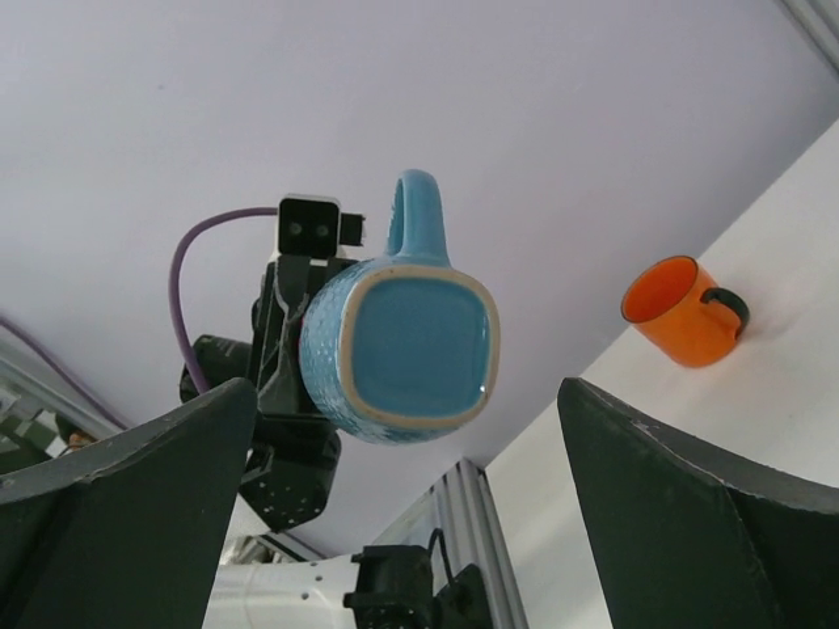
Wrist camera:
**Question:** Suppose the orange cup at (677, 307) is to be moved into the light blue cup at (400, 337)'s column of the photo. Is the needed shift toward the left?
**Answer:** yes

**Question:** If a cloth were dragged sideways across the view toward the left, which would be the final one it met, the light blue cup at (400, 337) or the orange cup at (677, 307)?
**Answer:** the light blue cup

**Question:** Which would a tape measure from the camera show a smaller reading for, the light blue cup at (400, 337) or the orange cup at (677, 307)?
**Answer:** the light blue cup

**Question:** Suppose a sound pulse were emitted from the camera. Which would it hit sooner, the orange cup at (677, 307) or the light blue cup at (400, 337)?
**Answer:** the light blue cup

